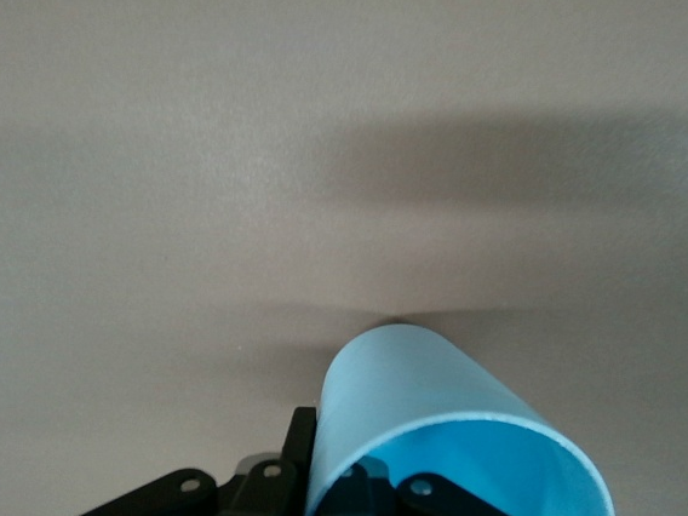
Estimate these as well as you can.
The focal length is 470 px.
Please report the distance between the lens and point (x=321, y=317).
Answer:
Estimated at 7.6 inches.
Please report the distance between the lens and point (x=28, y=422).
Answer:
Estimated at 8.9 inches.
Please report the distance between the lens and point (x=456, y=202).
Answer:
Estimated at 7.0 inches.
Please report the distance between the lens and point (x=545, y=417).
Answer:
Estimated at 7.4 inches.
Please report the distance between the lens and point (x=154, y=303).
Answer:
Estimated at 8.0 inches.
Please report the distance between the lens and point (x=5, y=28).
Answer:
Estimated at 7.4 inches.
